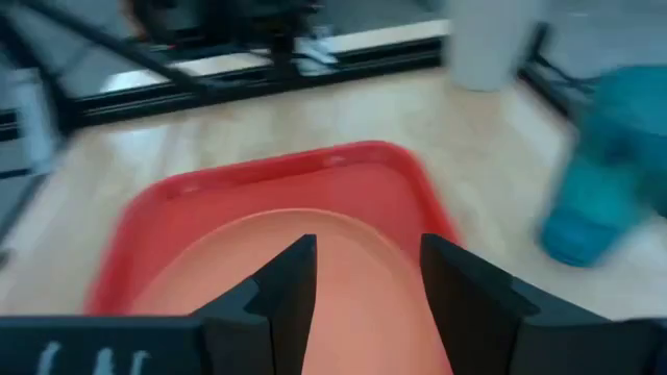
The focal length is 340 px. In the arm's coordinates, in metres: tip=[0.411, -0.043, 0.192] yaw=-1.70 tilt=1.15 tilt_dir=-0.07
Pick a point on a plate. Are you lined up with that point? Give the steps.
Plate: pixel (354, 311)
Spot straight below the gripper: below the picture
Error right in the picture ≈ -0.017 m
Error up in the picture ≈ 0.065 m
Picture right, in the arm's axes = (cos(yaw), sin(yaw)) = (cos(-1.70), sin(-1.70)) = (-0.129, -0.992)
Picture up, in the arm's axes = (-sin(yaw), cos(yaw)) = (0.992, -0.129)
Move = error right × picture right + error up × picture up = -0.017 × (-0.129, -0.992) + 0.065 × (0.992, -0.129) = (0.067, 0.008) m
New position = tip + move = (0.411, -0.043) + (0.067, 0.008) = (0.478, -0.035) m
Length of the move = √(0.067² + 0.008²) = 0.067 m
Lined up (within 0.02 m)? 0.067 ≥ 0.02, so no
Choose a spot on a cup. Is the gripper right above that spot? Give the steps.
Cup: pixel (603, 166)
Spot straight below the gripper: below the picture
Error right in the picture ≈ 0.172 m
Error up in the picture ≈ 0.118 m
Picture right, in the arm's axes = (cos(yaw), sin(yaw)) = (cos(-1.70), sin(-1.70)) = (-0.129, -0.992)
Picture up, in the arm's axes = (-sin(yaw), cos(yaw)) = (0.992, -0.129)
Move = error right × picture right + error up × picture up = 0.172 × (-0.129, -0.992) + 0.118 × (0.992, -0.129) = (0.095, -0.186) m
New position = tip + move = (0.411, -0.043) + (0.095, -0.186) = (0.506, -0.229) m
Length of the move = √(0.095² + (-0.186)²) = 0.209 m
Lined up (within 0.02 m)? 0.209 ≥ 0.02, so no
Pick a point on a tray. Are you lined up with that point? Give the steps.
Tray: pixel (156, 208)
Spot straight below the gripper: below the picture
Error right in the picture ≈ -0.246 m
Error up in the picture ≈ 0.201 m
Picture right, in the arm's axes = (cos(yaw), sin(yaw)) = (cos(-1.70), sin(-1.70)) = (-0.129, -0.992)
Picture up, in the arm's axes = (-sin(yaw), cos(yaw)) = (0.992, -0.129)
Move = error right × picture right + error up × picture up = -0.246 × (-0.129, -0.992) + 0.201 × (0.992, -0.129) = (0.231, 0.218) m
New position = tip + move = (0.411, -0.043) + (0.231, 0.218) = (0.642, 0.175) m
Length of the move = √(0.231² + 0.218²) = 0.318 m
Lined up (within 0.02 m)? 0.318 ≥ 0.02, so no
